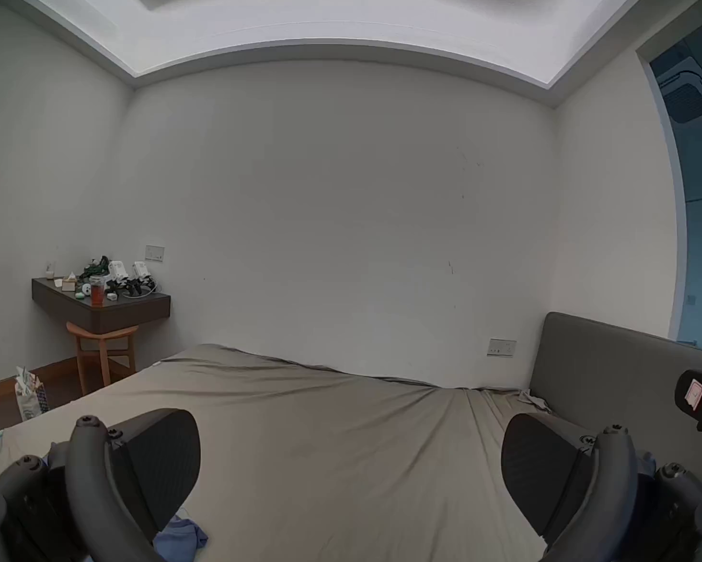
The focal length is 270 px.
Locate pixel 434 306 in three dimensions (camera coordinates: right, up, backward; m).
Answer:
(0.440, -0.132, -1.383)

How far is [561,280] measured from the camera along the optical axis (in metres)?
1.276

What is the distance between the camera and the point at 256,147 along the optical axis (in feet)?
4.614

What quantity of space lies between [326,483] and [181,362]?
93.9 centimetres

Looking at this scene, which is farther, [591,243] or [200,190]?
[200,190]

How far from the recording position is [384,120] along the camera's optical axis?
1354 mm

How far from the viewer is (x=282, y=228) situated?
1417 mm

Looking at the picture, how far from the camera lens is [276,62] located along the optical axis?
137.3 cm

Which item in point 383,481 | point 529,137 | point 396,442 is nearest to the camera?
point 383,481

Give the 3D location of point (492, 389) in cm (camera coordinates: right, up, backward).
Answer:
(81.0, -62.2, -134.8)

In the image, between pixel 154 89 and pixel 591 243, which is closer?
pixel 591 243

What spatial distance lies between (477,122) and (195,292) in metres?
1.956

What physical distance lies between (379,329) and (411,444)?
2.177 feet

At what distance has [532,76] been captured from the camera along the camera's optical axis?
1122 millimetres

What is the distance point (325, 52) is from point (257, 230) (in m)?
1.183

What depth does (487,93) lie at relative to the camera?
130.2cm

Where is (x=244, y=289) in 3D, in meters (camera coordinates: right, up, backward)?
(-0.593, -0.046, -1.446)

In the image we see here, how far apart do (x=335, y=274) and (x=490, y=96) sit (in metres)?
1.477

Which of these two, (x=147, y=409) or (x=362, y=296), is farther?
(x=362, y=296)

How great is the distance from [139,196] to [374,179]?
5.289 feet

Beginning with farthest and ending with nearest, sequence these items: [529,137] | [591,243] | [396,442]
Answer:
1. [529,137]
2. [591,243]
3. [396,442]

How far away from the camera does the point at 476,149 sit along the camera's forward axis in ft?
4.353

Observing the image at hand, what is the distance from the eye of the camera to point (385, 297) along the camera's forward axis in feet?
4.586
